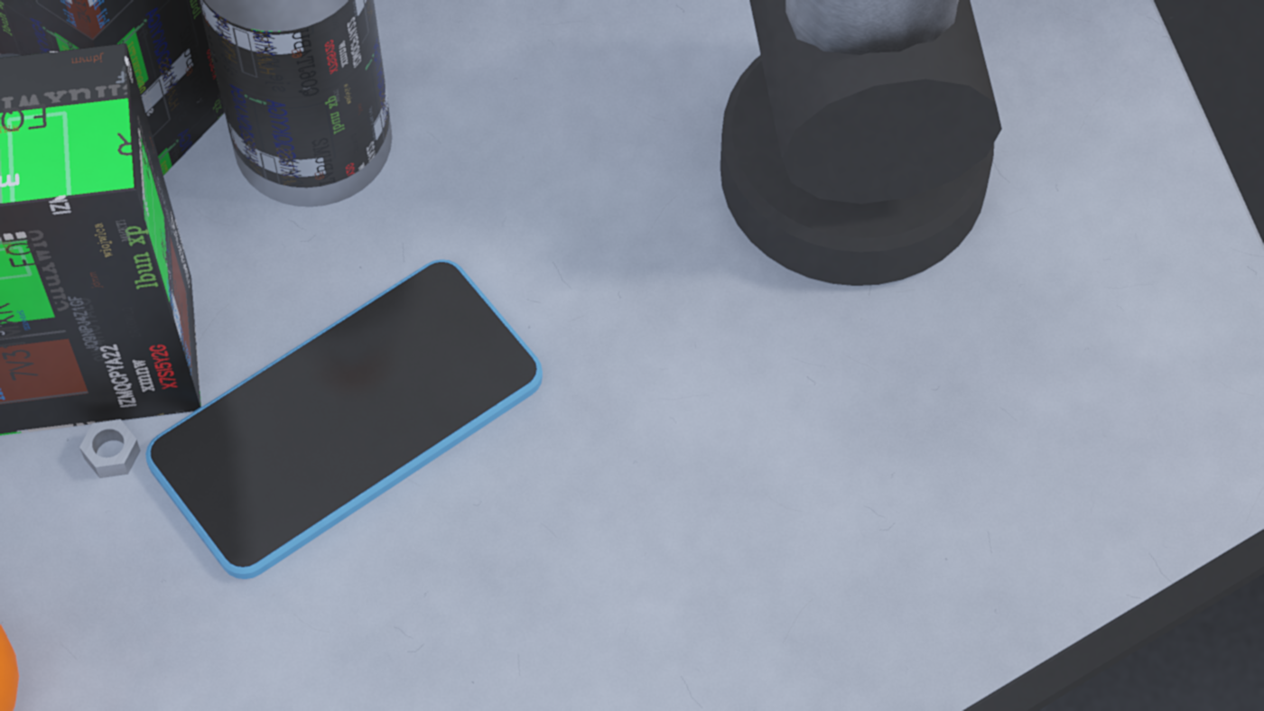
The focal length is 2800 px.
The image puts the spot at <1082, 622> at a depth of 41.9 inches.
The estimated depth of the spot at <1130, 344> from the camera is 44.1 inches.
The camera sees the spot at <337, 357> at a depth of 43.7 inches.
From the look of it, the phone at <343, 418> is 43.2 inches from the camera.
